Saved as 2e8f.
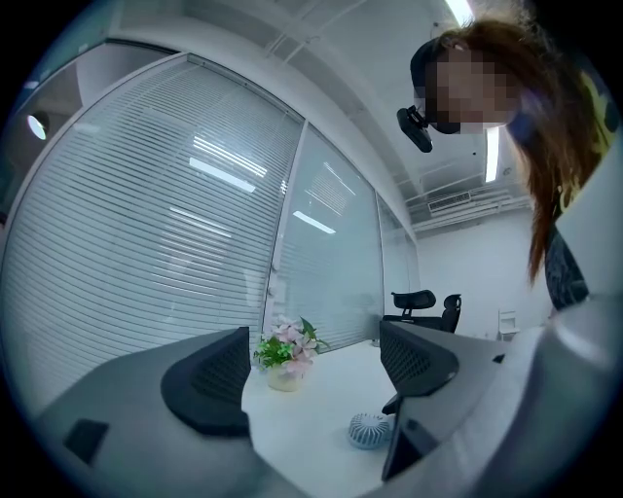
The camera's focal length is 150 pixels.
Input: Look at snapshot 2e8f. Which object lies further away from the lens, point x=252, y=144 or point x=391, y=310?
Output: point x=391, y=310
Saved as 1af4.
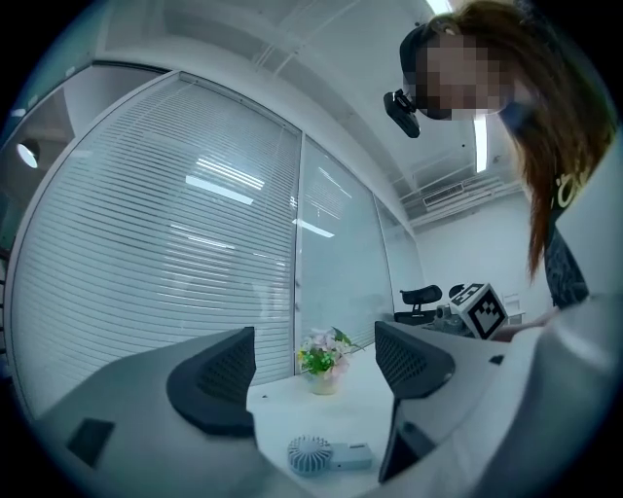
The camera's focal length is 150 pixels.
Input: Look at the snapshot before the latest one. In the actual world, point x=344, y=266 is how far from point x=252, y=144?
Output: around 87.3 centimeters
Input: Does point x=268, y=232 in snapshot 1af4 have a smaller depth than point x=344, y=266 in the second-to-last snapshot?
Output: yes
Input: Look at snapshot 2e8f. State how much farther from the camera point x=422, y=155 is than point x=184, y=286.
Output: around 158.5 centimeters
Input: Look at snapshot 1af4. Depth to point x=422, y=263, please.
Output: around 294.9 centimeters
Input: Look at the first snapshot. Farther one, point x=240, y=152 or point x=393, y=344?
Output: point x=240, y=152
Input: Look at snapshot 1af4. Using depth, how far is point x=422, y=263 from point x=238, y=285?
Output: around 376.2 centimeters
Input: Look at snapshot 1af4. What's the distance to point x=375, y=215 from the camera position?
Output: around 157.2 centimeters
